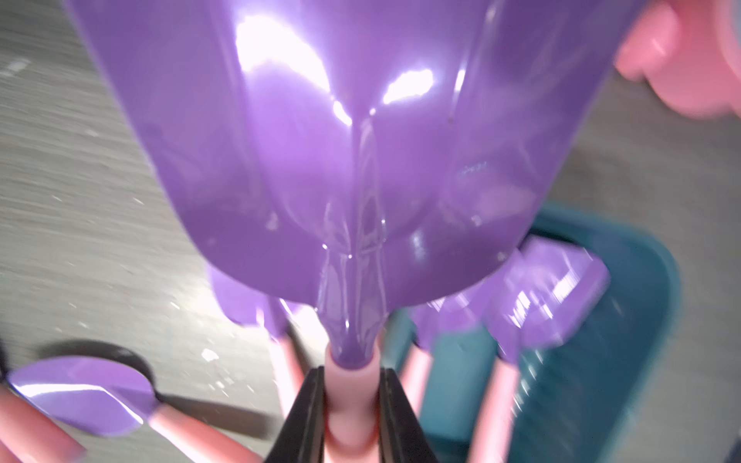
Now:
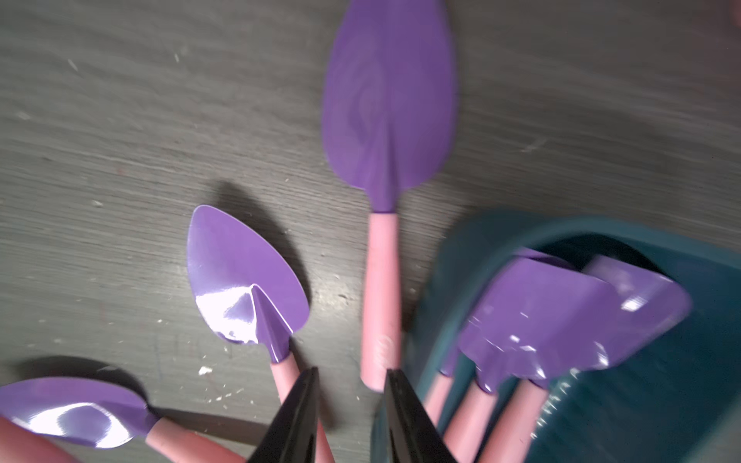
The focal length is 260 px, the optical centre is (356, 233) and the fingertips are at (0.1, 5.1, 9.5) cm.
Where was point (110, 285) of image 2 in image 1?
[137, 272]
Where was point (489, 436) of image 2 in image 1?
[477, 419]
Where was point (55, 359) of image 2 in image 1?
[78, 343]
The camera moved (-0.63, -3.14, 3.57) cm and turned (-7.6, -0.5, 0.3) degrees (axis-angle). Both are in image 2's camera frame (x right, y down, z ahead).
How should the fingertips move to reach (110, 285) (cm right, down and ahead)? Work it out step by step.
Same point in image 1: (137, 272)
Lens distortion: small
Corrected for the turn = (137, 272) rotated by (7.6, 0.5, -0.3) degrees = (143, 238)
Parallax in y = 238 - 285 = -47 px
Pixels from centre = 238 - 233 = 5 px
Depth = (focal length × move down - pixels from centre × move ahead) / parallax = (260 × (-3.14) - 5 × 3.57) / (-47) = (-816.4 - 17.85) / (-47) = -834.25 / (-47) = 17.8 cm
Right of the camera ≈ -16.9 cm
Down from the camera ≈ 3.3 cm
Offset = (right, down, depth) - fingertips = (-16.9, 3.3, 17.8) - (0.1, 5.1, 9.5) = (-17.0, -1.8, 8.3) cm
Between the fingers? no
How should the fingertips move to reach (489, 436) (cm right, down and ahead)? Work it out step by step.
Same point in image 1: (477, 419)
Lens distortion: small
Corrected for the turn = (477, 419) rotated by (7.6, 0.5, -0.3) degrees = (471, 371)
Parallax in y = 371 - 436 = -65 px
Pixels from centre = 371 - 233 = 138 px
Depth = (focal length × move down - pixels from centre × move ahead) / parallax = (260 × (-3.14) - 138 × 3.57) / (-65) = (-816.4 - 492.66) / (-65) = -1309.06 / (-65) = 20.1 cm
Right of the camera ≈ 10.3 cm
Down from the camera ≈ 14.7 cm
Offset = (right, down, depth) - fingertips = (10.3, 14.7, 20.1) - (0.1, 5.1, 9.5) = (10.2, 9.6, 10.6) cm
Between the fingers? no
